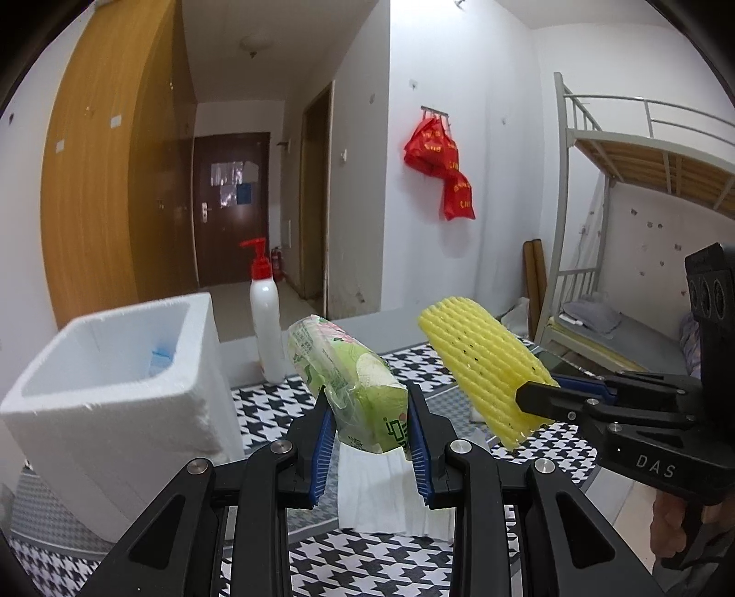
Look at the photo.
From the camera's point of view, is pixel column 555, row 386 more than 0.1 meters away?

Yes

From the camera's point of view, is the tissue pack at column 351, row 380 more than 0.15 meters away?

No

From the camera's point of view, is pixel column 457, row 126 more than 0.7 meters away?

Yes

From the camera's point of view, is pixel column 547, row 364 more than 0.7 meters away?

No

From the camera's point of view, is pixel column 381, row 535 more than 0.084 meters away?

Yes

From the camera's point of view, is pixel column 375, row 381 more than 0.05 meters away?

Yes

